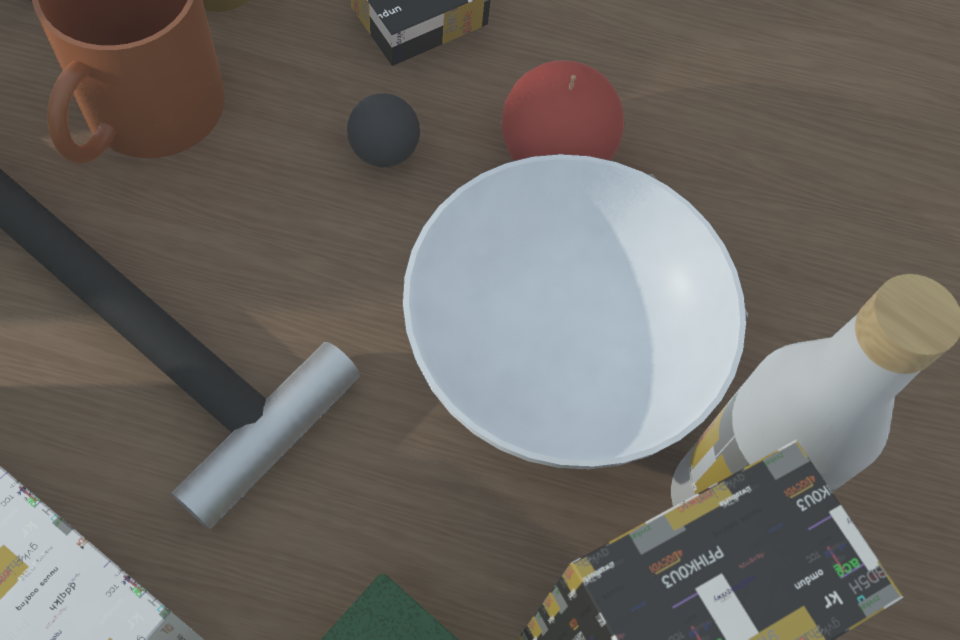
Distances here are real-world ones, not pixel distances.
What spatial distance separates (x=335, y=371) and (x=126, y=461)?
0.388 feet

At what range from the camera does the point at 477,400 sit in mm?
561

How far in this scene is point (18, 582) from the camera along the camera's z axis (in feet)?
1.399

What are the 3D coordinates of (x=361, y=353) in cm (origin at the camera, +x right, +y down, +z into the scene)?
(-6.6, 1.9, 58.4)

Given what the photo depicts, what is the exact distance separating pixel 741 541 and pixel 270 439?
0.847 ft

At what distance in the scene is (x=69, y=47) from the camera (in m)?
0.542

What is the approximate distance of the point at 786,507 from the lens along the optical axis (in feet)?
1.233

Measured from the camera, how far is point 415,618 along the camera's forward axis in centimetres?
49.7

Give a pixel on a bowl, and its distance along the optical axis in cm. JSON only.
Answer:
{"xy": [573, 311], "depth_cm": 60.0}

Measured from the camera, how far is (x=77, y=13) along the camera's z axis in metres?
0.602

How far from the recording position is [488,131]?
65.2 cm

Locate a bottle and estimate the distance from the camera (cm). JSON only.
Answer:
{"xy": [829, 390], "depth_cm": 39.6}

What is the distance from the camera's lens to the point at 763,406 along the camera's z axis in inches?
16.87

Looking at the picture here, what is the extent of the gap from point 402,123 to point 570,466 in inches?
8.80

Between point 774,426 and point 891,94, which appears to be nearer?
point 774,426

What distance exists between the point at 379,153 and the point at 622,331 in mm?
172

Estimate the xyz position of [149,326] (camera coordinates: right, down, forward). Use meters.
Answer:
(-0.174, 0.003, 0.555)

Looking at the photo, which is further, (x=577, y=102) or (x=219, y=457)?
(x=577, y=102)

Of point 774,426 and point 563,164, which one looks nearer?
point 774,426
